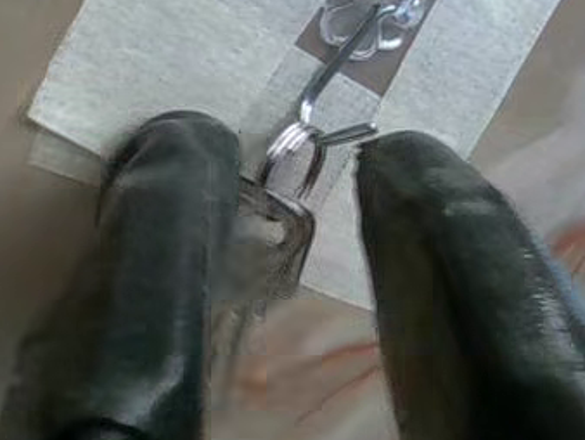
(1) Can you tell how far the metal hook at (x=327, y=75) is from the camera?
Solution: In camera coordinates, the metal hook at (x=327, y=75) has a depth of 11.9 centimetres.
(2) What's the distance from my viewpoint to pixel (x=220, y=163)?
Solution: The depth of pixel (x=220, y=163) is 10.4 centimetres.
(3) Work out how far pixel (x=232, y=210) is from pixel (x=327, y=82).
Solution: Pixel (x=327, y=82) lies at a distance from pixel (x=232, y=210) of about 3.0 centimetres.
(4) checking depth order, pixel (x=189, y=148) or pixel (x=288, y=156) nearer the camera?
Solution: In this photo, of pixel (x=189, y=148) and pixel (x=288, y=156), the one closer to the camera is pixel (x=189, y=148).
